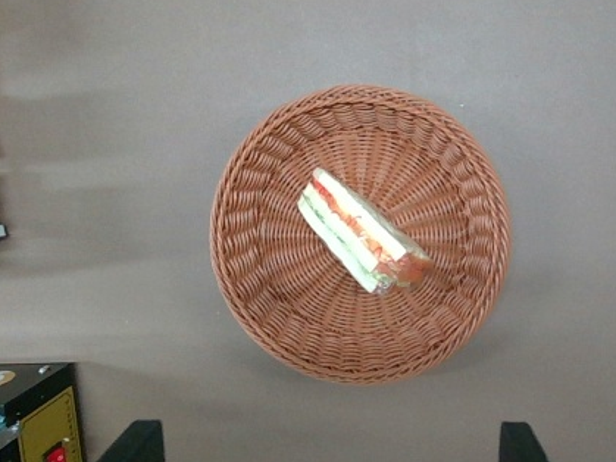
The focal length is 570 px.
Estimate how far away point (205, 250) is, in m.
0.619
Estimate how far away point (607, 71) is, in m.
0.578
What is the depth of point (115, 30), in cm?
58.8
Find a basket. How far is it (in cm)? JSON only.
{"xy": [258, 287], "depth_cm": 59.5}
